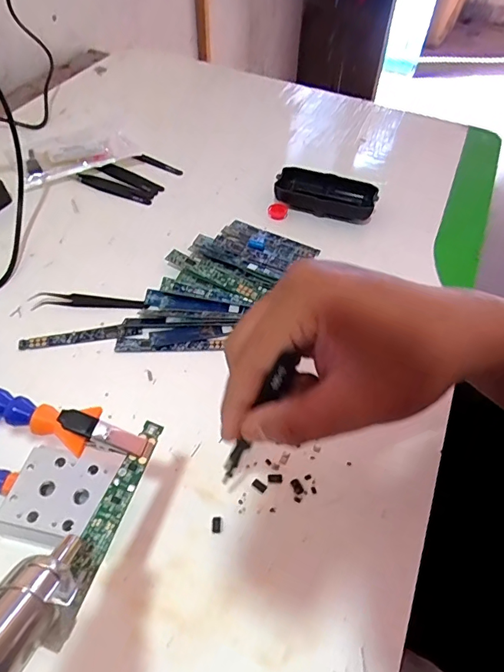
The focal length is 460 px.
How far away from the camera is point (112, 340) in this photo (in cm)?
39.4

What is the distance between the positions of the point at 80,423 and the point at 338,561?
185 mm

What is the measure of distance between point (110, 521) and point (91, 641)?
108 millimetres

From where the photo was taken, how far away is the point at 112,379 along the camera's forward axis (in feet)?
1.215

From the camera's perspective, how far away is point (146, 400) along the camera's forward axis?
0.361 meters

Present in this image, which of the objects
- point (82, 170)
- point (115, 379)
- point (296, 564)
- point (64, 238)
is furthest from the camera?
point (82, 170)

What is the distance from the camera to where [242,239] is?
0.475 meters

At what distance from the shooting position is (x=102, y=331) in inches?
15.69

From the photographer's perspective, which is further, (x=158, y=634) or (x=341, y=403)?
(x=158, y=634)

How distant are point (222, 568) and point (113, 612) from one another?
6.8cm

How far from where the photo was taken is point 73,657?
257 mm

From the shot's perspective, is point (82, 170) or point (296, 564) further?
point (82, 170)

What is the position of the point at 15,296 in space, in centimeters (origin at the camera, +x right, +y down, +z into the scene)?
(-21.5, -3.6, 41.8)

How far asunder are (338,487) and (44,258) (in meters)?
0.348

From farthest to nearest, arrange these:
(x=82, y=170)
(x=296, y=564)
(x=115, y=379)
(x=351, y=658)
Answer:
(x=82, y=170) → (x=115, y=379) → (x=296, y=564) → (x=351, y=658)

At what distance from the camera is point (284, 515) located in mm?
309

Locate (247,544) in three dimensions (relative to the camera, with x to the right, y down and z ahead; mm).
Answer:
(-3, 135, 296)

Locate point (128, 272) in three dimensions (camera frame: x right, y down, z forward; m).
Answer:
(-0.118, -0.060, 0.439)

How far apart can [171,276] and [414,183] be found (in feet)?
1.618

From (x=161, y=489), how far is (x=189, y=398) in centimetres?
7.5

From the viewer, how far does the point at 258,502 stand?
1.029 ft

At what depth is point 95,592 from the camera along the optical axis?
27.6 cm

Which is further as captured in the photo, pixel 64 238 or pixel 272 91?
pixel 272 91
